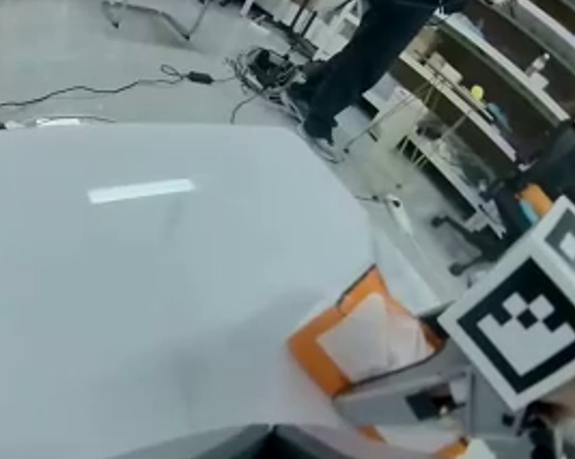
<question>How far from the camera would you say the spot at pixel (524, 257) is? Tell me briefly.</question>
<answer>Approximately 0.12 m.</answer>
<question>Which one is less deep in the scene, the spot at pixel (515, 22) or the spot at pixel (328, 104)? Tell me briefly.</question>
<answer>Looks like the spot at pixel (328, 104).</answer>
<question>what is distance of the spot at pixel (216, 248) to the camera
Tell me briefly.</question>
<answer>Estimated at 0.29 m.</answer>
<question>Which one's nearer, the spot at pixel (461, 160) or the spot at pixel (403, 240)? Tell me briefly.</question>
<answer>Should be the spot at pixel (403, 240).</answer>
